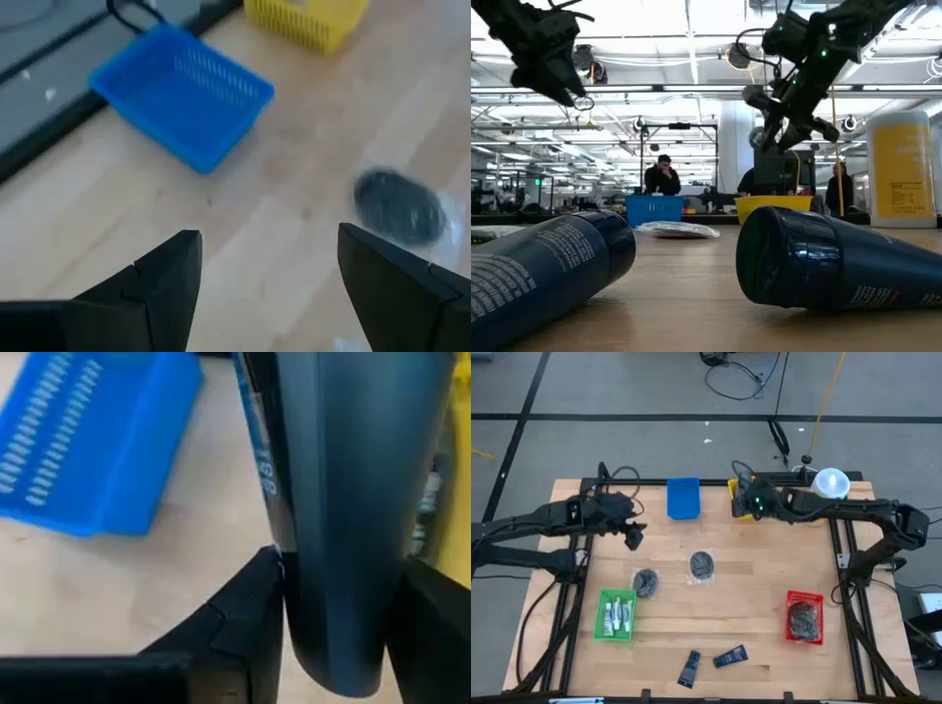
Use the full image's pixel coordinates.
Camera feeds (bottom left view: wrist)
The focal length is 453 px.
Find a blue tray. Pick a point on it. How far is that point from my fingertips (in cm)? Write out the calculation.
Where the fingertips would meet: pixel (328, 565), depth ≈ 10.9 cm
Blue tray: pixel (88, 415), depth ≈ 34.1 cm
Forward = object depth - fingertip depth = 34.1 - 10.9 = 23.2 cm
Right of the fingertips ≈ -15.9 cm
Down from the fingertips ≈ -7.3 cm
Straight-line distance = sqrt(forward^2 + right^2 + down^2) = sqrt(23.2^2 + (-15.9)^2 + (-7.3)^2) = 29.1 cm
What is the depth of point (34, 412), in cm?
30.9
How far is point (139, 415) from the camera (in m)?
0.253
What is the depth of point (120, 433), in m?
0.326
